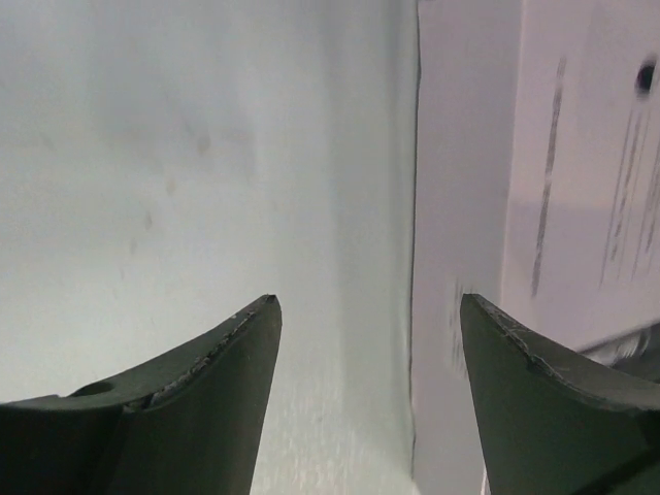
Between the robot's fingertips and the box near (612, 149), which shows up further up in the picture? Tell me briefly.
In the picture, the box near (612, 149) appears further up.
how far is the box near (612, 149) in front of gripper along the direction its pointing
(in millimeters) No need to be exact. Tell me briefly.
About 54 mm.
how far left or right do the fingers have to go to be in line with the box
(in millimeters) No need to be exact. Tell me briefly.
Around 92 mm to the right.
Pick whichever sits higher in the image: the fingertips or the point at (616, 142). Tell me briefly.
The point at (616, 142) is higher in the image.
